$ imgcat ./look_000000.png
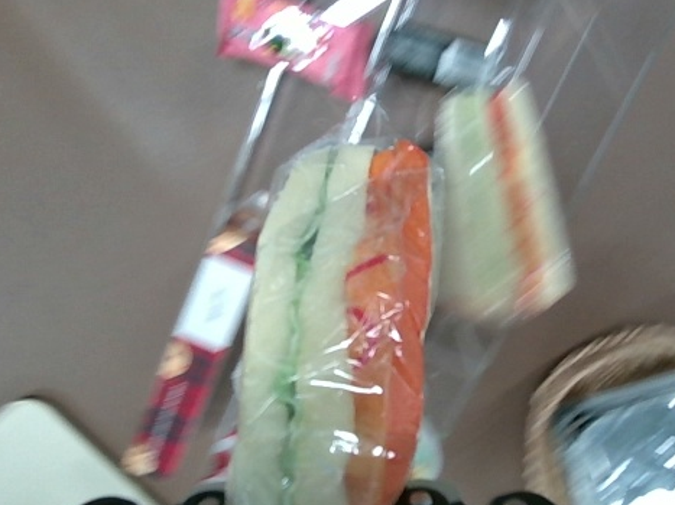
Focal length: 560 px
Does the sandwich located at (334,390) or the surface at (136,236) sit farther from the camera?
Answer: the surface at (136,236)
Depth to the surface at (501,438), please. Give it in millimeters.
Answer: 578mm
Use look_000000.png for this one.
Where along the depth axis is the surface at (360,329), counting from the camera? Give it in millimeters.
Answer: 142mm
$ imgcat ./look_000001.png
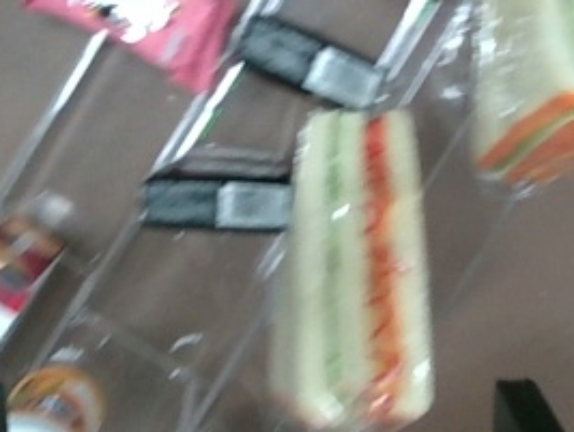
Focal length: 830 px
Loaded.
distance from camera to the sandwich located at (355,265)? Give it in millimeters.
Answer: 346mm
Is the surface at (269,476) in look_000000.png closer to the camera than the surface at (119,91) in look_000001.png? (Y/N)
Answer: Y
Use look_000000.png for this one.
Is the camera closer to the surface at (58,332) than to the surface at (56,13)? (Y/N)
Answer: N
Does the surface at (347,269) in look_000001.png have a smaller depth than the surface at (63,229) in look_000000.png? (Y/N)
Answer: Y
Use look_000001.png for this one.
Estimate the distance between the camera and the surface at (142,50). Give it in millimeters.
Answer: 475mm
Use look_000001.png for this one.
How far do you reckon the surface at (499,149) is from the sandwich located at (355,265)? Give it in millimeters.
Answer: 85mm
